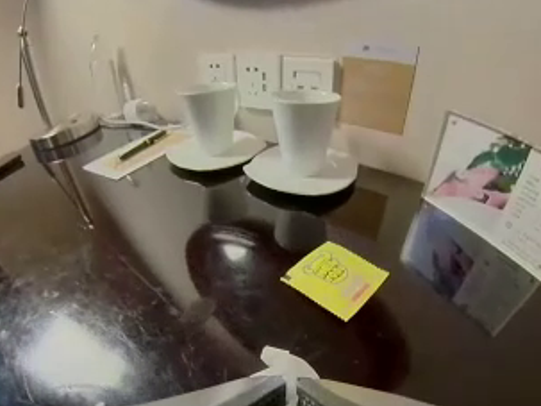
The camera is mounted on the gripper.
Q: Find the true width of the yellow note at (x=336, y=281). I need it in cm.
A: The yellow note at (x=336, y=281): about 6.5 centimetres.
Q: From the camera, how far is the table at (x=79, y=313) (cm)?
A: Estimated at 18.0 centimetres.
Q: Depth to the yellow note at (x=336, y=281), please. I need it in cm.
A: Roughly 21.3 centimetres from the viewpoint.
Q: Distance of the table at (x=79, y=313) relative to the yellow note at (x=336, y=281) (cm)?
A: My estimate is 21.2 centimetres.
